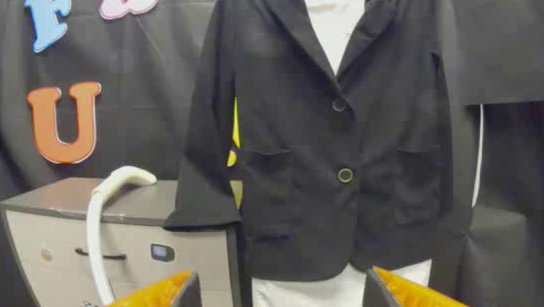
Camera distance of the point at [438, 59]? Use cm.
Close to 52.1 centimetres.

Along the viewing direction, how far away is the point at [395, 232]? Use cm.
The point at [395, 232] sits about 48.9 centimetres away.

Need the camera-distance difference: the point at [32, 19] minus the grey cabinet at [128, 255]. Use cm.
The gap is 30.9 centimetres.

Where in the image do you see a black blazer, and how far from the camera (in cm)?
[326, 135], 49.5 centimetres

